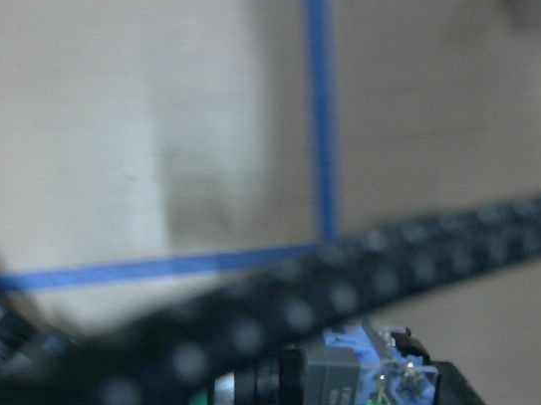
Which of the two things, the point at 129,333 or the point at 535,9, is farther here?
the point at 535,9

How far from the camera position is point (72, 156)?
202mm

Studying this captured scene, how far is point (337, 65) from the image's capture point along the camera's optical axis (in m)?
0.198

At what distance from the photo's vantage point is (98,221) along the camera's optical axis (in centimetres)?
20.9

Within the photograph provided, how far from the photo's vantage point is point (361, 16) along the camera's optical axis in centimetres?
19.4

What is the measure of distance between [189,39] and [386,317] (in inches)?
6.16

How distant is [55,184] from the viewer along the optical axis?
0.671 ft

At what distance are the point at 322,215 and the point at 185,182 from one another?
6.4cm

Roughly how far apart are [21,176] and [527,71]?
0.738 feet

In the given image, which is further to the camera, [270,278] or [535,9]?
[535,9]

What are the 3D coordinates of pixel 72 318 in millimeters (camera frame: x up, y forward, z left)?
(-56, 218, 94)

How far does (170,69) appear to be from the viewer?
196 mm

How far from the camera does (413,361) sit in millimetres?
133

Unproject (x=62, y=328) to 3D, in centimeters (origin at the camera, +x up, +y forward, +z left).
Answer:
(-6.1, 21.9, 10.0)

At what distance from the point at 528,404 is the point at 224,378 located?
195 millimetres

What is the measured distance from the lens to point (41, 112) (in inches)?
7.79

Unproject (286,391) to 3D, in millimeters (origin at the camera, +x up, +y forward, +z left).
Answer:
(-51, 122, -4)

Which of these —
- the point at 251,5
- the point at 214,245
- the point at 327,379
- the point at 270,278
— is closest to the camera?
the point at 327,379

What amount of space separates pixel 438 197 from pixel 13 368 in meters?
0.199

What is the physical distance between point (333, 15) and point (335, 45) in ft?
0.038

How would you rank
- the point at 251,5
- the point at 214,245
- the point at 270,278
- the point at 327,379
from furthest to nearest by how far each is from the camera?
the point at 214,245
the point at 251,5
the point at 270,278
the point at 327,379

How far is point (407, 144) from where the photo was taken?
0.206m
